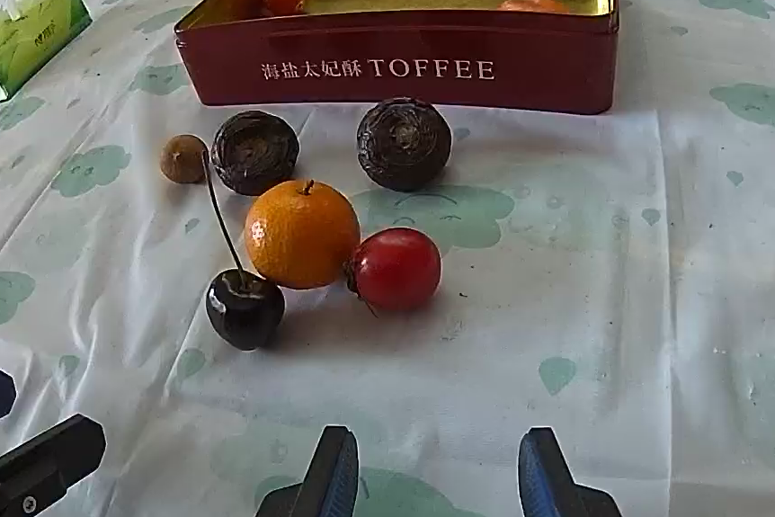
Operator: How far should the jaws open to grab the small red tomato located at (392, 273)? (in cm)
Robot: 3
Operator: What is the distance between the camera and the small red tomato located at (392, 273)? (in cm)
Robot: 17
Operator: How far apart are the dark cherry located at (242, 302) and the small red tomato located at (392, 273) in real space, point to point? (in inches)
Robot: 2
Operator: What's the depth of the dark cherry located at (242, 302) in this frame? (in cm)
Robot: 17
